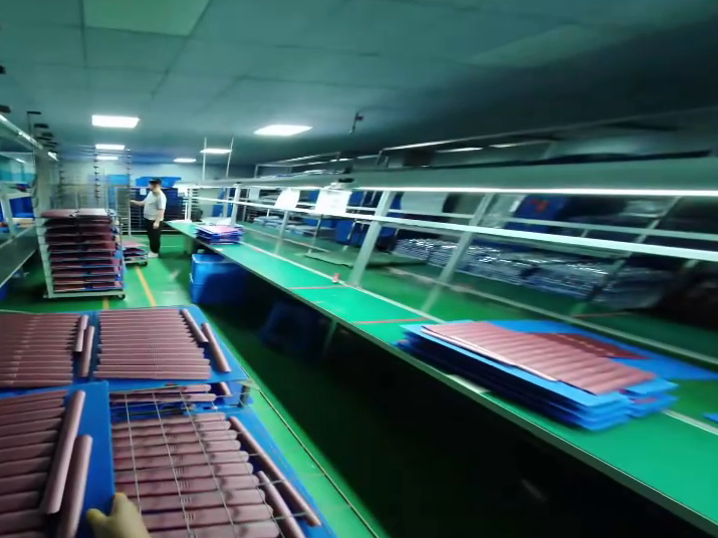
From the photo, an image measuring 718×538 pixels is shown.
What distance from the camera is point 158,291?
3.559 m

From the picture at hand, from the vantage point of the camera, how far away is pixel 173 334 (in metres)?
0.816

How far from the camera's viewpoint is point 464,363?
4.577 ft

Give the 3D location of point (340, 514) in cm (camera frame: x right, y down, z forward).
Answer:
(-1.8, 122.9, 128.7)

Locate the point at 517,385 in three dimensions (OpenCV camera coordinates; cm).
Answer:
(41.1, 46.6, 132.2)

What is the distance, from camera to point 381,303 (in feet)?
6.836

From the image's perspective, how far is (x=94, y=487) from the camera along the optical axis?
0.973 ft

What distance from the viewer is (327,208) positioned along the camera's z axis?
89.08 inches

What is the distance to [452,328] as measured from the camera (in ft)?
5.531

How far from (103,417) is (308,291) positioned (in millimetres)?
1691

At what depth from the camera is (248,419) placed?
67.4cm

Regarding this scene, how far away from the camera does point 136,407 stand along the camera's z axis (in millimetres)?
592

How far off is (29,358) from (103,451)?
42.9 cm

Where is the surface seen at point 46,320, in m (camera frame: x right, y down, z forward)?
(-0.884, 0.202, 0.696)
